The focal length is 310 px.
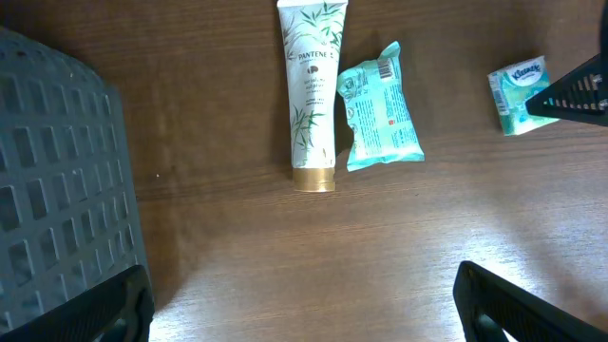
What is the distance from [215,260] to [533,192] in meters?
0.411

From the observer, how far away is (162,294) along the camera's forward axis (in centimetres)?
40.0

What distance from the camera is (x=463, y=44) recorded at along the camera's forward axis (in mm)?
354

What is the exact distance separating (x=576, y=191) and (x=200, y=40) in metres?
0.493

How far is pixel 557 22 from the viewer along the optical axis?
0.351 m

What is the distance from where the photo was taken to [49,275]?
21.4 centimetres

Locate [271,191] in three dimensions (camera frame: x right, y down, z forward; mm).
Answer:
(-41, 24, 381)

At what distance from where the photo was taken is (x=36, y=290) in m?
0.201

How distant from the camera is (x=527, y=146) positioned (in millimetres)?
373

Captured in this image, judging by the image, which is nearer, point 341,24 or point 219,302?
point 341,24

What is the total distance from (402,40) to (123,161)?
1.145 ft

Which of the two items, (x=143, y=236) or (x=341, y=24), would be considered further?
(x=143, y=236)

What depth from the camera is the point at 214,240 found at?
1.280 ft

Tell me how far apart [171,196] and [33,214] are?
0.579 ft

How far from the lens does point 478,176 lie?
0.379 meters

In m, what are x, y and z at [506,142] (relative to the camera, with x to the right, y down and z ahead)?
(0.246, -0.035, 0.372)

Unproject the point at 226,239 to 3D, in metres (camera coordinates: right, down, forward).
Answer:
(-0.099, 0.086, 0.390)

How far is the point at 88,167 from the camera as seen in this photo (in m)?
0.275

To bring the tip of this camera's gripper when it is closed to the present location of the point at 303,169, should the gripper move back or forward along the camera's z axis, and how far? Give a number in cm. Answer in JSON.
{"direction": "forward", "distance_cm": 23.3}

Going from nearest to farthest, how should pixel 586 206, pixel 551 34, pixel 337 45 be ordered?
pixel 337 45, pixel 551 34, pixel 586 206

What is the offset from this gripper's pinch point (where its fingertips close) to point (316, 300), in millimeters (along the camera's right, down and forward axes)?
(17, 136, 308)

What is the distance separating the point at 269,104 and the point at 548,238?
1.289ft

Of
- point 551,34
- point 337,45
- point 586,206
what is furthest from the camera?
point 586,206

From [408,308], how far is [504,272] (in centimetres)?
13.4

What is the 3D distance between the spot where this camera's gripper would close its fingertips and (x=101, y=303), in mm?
53

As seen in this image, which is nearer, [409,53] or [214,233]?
[409,53]

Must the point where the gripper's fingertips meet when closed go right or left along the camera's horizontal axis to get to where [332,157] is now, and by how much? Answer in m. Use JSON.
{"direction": "right", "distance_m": 0.031}
